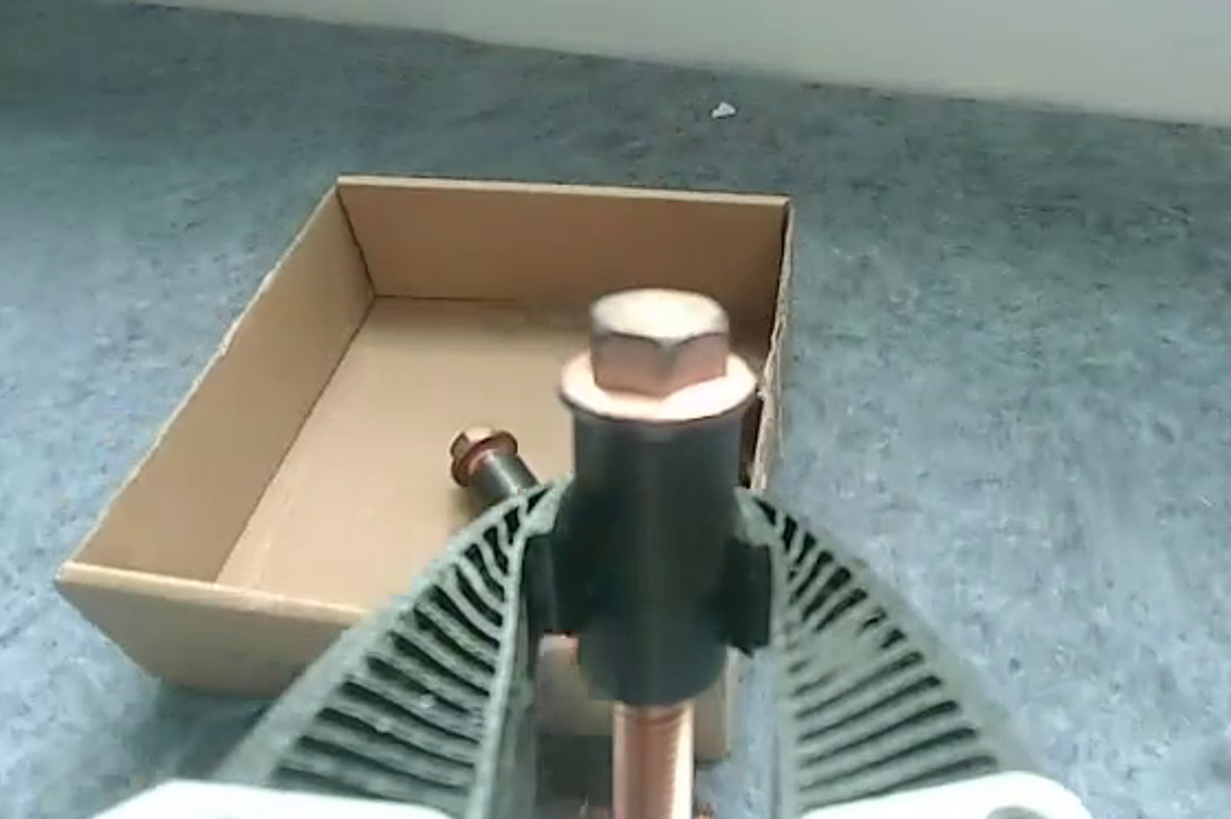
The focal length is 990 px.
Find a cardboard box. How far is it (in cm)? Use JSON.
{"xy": [289, 500], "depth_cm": 29.5}
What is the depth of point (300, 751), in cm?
8.0
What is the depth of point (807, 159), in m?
0.402
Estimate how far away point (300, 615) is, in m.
0.212
